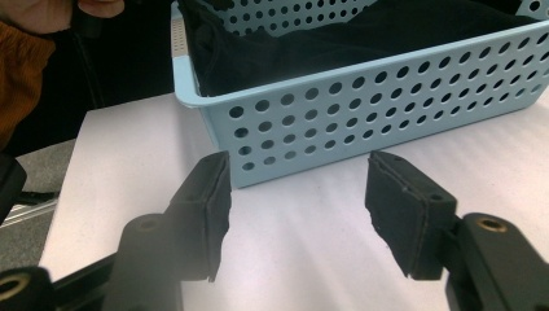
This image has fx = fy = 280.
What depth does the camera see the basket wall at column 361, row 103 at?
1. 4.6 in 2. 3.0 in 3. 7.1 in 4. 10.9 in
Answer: 3.
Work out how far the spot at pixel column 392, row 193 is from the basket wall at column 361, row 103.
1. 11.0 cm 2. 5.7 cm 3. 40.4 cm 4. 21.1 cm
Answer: 1.
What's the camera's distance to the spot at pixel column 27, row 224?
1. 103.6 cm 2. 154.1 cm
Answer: 1.
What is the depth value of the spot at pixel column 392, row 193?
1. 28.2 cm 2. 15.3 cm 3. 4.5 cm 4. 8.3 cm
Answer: 4.
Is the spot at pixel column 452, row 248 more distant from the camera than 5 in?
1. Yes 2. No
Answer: 2.
